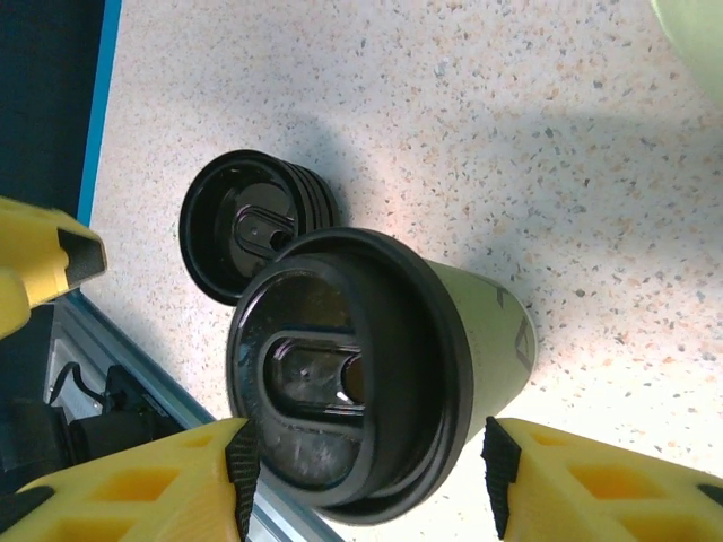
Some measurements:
<question>Roughly how much farther back than the black plastic lid seen at (x=351, y=395) is the spot at (x=78, y=296)? (in meters) Roughly is fine. Return JSON.</question>
<answer>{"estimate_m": 0.46}</answer>
<question>What distance separates the spot at (x=192, y=331) from the camera? (in meters) Roughly is fine. Return JSON.</question>
<answer>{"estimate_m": 0.39}</answer>
<question>What's farther from the viewpoint: the spot at (x=395, y=250) or the spot at (x=177, y=296)? Return JSON.</question>
<answer>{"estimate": "spot at (x=177, y=296)"}</answer>
